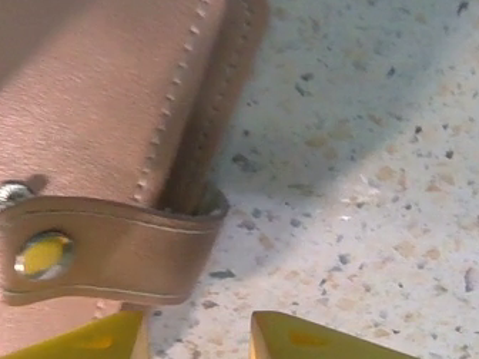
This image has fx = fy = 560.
The along-axis distance from the fingertips to the salmon-brown card holder at (47, 71) works out to 21 millimeters.
Aligning the fingers with the salmon-brown card holder at (47, 71), as seen in the wrist camera, takes a vertical move of 40 millimeters up.
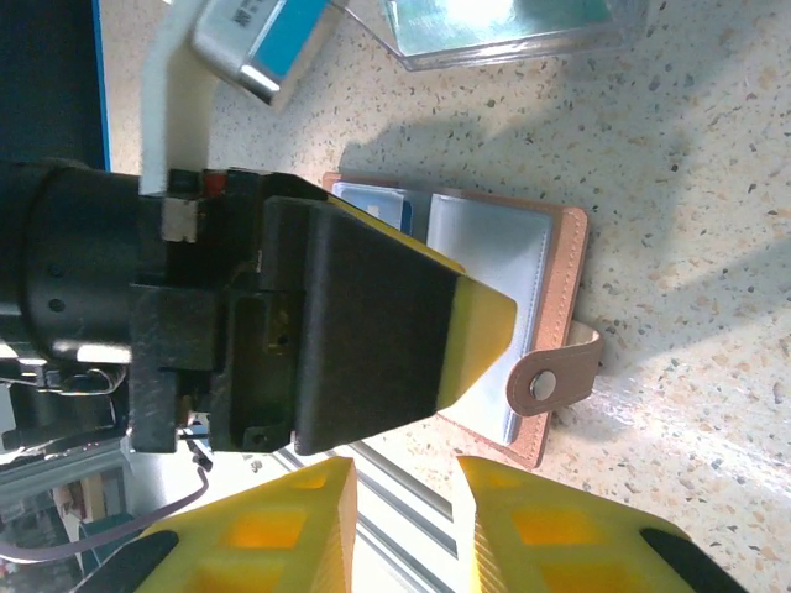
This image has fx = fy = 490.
The along-axis distance from the fingertips to the card holder at (545, 373) works out to 56 millimeters.
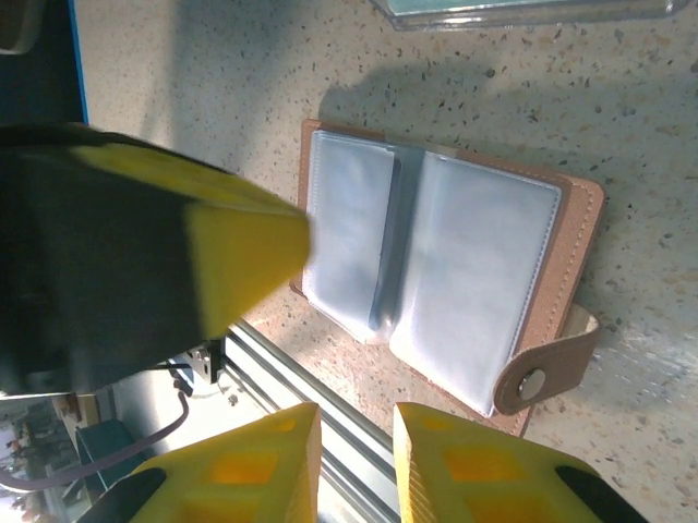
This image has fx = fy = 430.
The along-axis distance from the fingertips to the card holder at (481, 316) works out to 74 millimeters.
